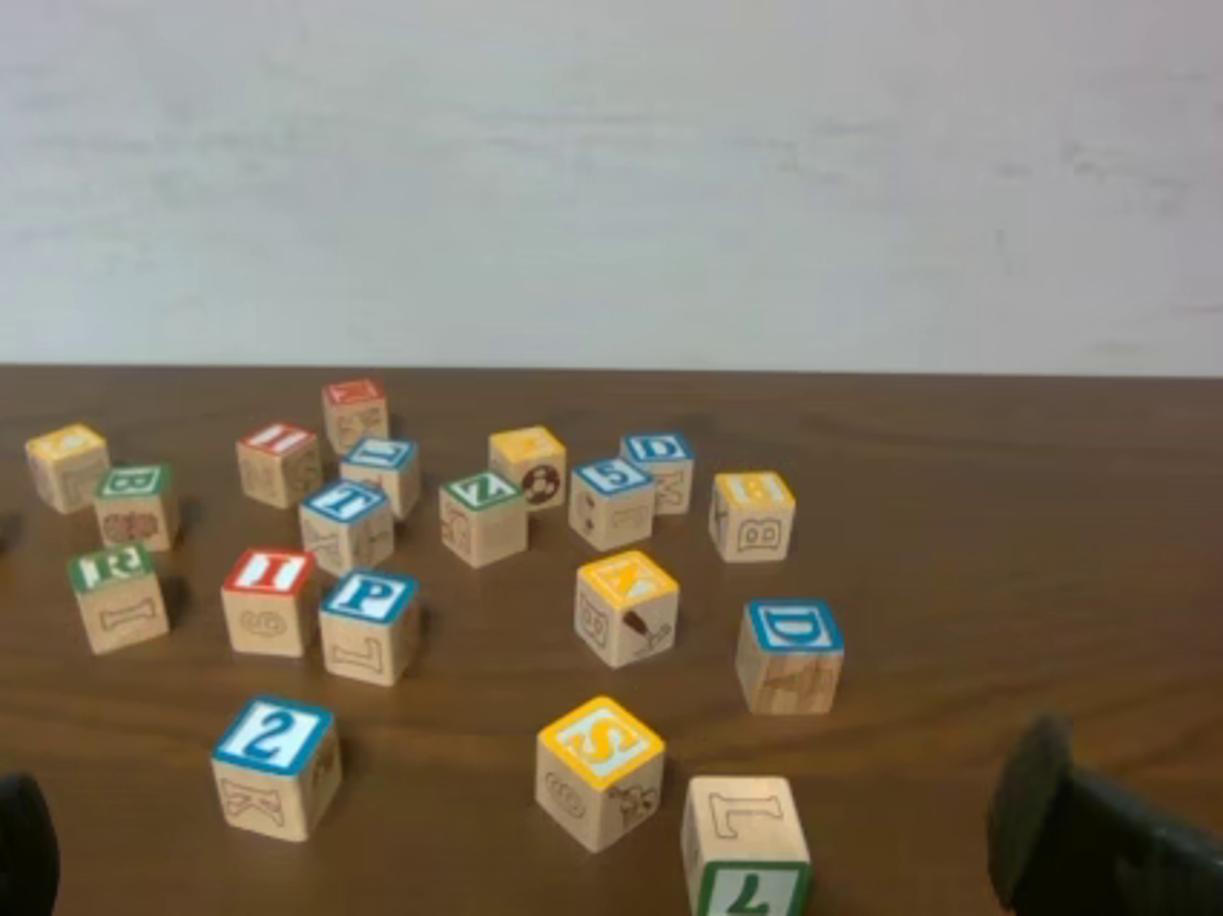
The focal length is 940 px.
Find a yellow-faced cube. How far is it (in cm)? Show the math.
Location: (595, 748)
Endpoints: (553, 724), (647, 818)
Apparent size = √((647 − 553)² + (818 − 724)²) = 133 px
True size ≈ 4.1 cm
Depth = focal length × true size / apparent size = 940 × 4.1 / 133 = 29.0 cm
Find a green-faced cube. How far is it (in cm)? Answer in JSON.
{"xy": [742, 831], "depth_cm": 25.9}
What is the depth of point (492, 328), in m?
0.601
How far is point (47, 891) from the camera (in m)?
0.092
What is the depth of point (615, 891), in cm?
27.5
